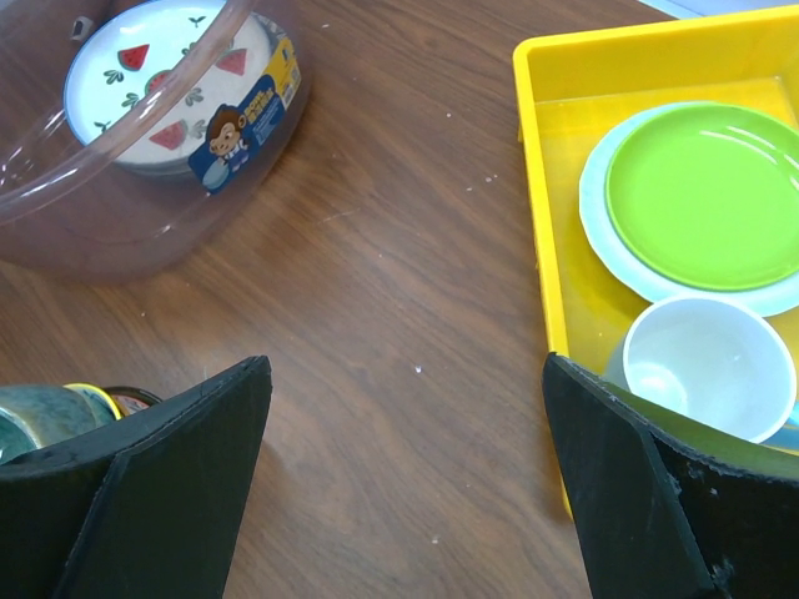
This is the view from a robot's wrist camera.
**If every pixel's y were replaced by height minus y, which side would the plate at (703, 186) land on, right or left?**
right

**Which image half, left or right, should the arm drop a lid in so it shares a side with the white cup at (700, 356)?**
right

